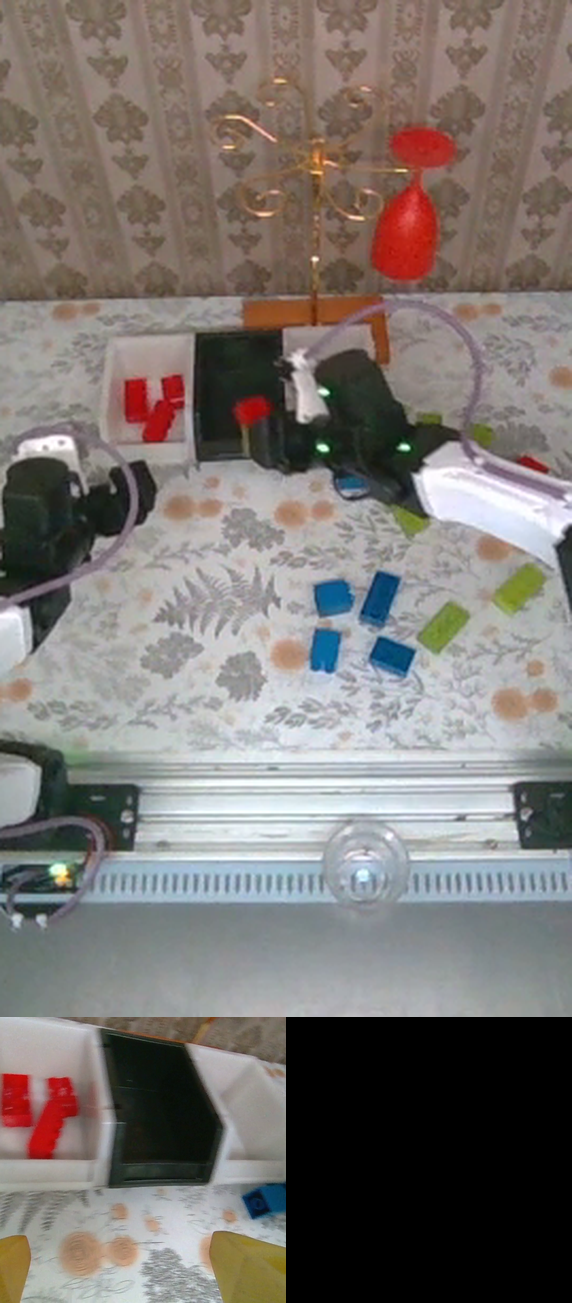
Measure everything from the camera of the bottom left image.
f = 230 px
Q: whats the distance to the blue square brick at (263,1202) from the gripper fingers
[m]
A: roughly 0.250 m
